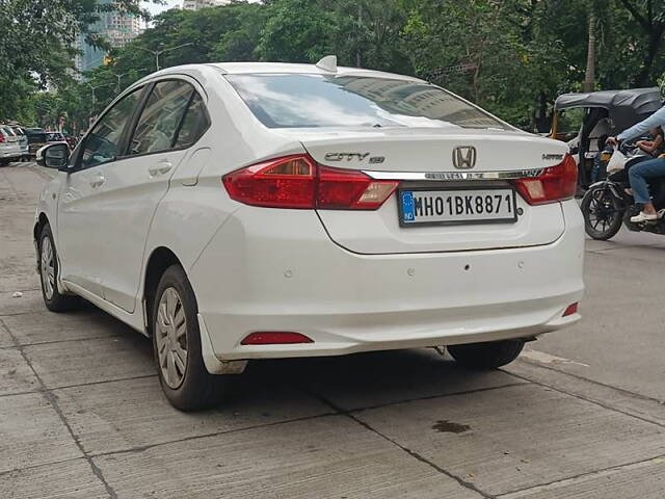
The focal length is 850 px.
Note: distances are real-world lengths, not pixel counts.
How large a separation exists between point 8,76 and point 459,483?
1050 inches

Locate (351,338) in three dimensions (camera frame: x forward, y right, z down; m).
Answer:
(3.40, 0.08, 0.36)

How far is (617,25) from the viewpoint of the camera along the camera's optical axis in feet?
81.6

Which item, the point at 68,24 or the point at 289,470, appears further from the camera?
the point at 68,24

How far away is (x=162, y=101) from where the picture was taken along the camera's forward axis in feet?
15.1

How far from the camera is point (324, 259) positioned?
3363 millimetres

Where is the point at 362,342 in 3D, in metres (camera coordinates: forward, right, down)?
(3.40, 0.12, 0.37)

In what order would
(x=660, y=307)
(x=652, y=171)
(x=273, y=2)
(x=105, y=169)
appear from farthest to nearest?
1. (x=273, y=2)
2. (x=652, y=171)
3. (x=660, y=307)
4. (x=105, y=169)

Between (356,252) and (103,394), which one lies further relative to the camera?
(103,394)

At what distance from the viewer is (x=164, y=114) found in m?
4.50

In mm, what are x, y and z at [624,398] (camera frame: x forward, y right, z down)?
(4191, 1442, 735)

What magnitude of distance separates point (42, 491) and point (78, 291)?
2577 millimetres

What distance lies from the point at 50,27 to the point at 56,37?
1775 mm

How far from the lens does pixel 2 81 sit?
28484 millimetres

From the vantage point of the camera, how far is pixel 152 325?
4.27 metres

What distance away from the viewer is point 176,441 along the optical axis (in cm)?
357

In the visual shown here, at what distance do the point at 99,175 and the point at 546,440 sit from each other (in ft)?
9.85

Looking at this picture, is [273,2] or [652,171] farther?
[273,2]

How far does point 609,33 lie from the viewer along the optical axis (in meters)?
24.6

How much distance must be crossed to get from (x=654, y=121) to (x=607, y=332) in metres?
4.39

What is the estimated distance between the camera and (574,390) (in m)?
4.35

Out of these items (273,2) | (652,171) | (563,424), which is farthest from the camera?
(273,2)

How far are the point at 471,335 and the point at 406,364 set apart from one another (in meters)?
1.24
